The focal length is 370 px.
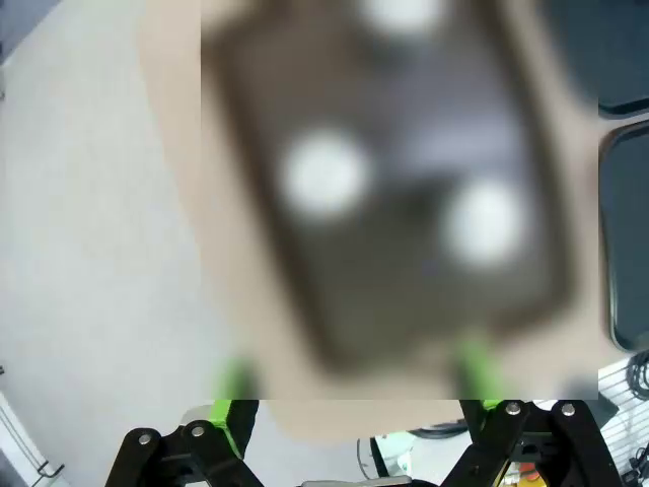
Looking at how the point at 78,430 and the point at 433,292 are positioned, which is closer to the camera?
the point at 433,292

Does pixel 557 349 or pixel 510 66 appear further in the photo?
pixel 557 349

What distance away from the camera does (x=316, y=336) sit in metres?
0.396

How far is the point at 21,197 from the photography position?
0.413m

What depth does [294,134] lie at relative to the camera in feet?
1.101

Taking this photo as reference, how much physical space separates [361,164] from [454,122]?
3.84 inches

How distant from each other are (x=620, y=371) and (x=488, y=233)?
47.0cm

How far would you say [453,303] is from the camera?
1.184ft

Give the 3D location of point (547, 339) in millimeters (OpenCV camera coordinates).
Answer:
(243, 87, 358)

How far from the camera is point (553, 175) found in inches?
12.19

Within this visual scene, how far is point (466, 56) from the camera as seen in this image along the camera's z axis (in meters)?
0.290

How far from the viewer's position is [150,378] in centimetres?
46.4

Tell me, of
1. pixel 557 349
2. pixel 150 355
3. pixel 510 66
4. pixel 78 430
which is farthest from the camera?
pixel 78 430

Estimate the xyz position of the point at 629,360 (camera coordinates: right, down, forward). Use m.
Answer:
(0.542, 0.180, 0.493)

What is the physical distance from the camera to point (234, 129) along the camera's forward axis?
0.340 m

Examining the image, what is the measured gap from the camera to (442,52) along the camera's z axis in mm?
293

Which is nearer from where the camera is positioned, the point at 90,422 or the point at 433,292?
the point at 433,292

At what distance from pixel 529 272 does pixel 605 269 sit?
10.1cm

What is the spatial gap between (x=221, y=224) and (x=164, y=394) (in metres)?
0.278

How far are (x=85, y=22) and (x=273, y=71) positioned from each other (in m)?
0.291

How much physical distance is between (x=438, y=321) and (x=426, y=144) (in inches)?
7.05

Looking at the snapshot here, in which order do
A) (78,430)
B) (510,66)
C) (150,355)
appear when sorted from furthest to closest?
(78,430)
(150,355)
(510,66)

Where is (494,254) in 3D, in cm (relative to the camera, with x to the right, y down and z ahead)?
(16.2, -0.8, 34.0)
